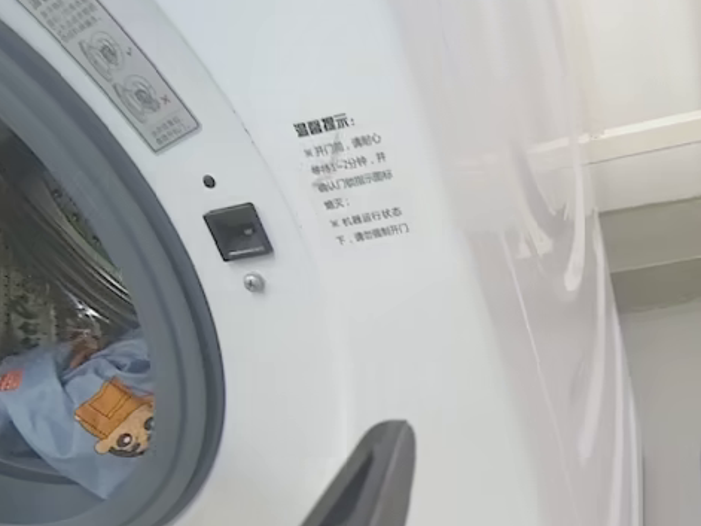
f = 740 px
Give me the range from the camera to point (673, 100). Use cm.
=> 94.3 cm
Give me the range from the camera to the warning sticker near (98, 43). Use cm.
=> 30.0 cm
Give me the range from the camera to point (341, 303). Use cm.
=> 29.4 cm
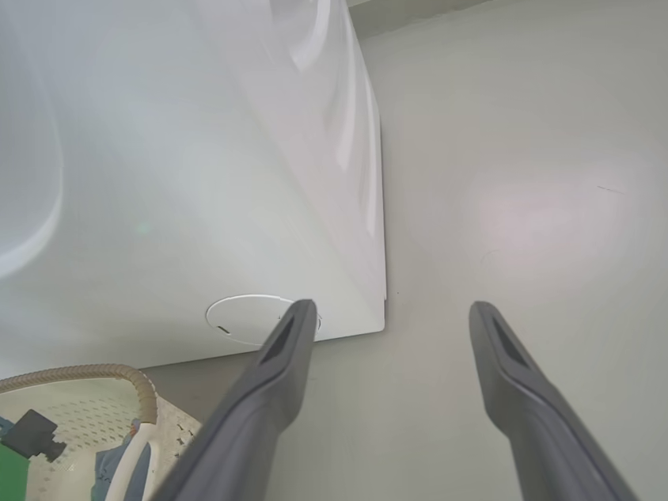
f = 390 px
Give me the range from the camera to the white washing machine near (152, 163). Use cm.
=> 24.6 cm
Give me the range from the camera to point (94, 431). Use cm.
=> 46.3 cm
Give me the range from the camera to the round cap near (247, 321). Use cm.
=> 40.6 cm
